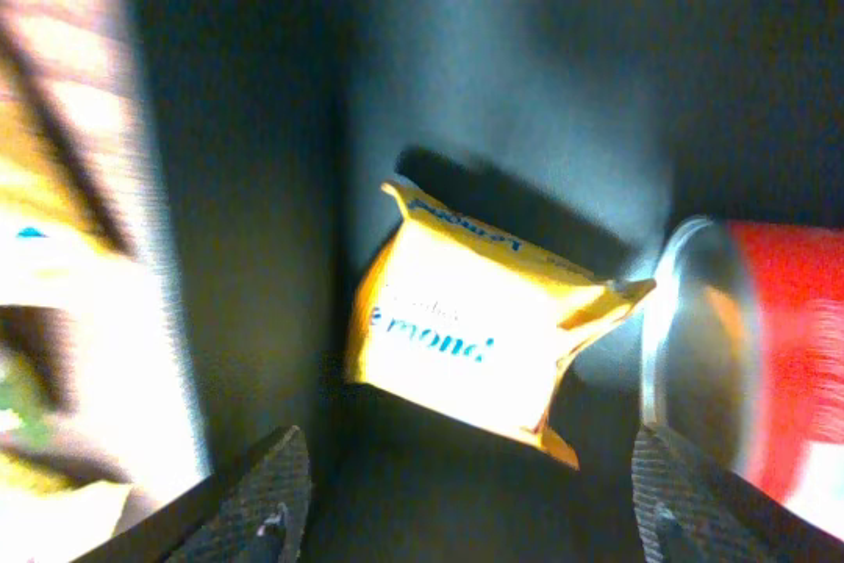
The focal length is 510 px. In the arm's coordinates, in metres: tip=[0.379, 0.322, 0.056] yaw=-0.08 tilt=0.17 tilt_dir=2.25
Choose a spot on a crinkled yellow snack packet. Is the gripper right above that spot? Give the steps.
Crinkled yellow snack packet: at (480, 311)
Spot straight below the gripper: (479, 380)
Offset right in the picture ≈ 0.000 m
Offset up in the picture ≈ 0.017 m
Picture right, in the arm's axes = (cos(yaw), sin(yaw)) = (cos(-0.08), sin(-0.08)) = (0.997, -0.080)
Picture up, in the arm's axes = (-sin(yaw), cos(yaw)) = (0.080, 0.997)
Move = offset right · picture right + offset up · picture up = 0.000 · (0.997, -0.080) + 0.017 · (0.080, 0.997) = (0.001, 0.017) m
New position = tip + move = (0.379, 0.322) + (0.001, 0.017) = (0.380, 0.339) m
Length of the move = √(0.001² + 0.017²) = 0.017 m
Lined up (within 0.02 m)? 0.017 < 0.02, so yes
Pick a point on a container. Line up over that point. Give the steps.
Container: at (807, 319)
Spot straight below the gripper: (479, 380)
Offset right in the picture ≈ 0.057 m
Offset up in the picture ≈ 0.031 m
Picture right, in the arm's axes = (cos(yaw), sin(yaw)) = (cos(-0.08), sin(-0.08)) = (0.997, -0.080)
Picture up, in the arm's axes = (-sin(yaw), cos(yaw)) = (0.080, 0.997)
Move = offset right · picture right + offset up · picture up = 0.057 · (0.997, -0.080) + 0.031 · (0.080, 0.997) = (0.059, 0.026) m
New position = tip + move = (0.379, 0.322) + (0.059, 0.026) = (0.438, 0.348) m
Length of the move = √(0.059² + 0.026²) = 0.064 m
Lined up already (within 0.02 m)? 0.064 ≥ 0.02, so no
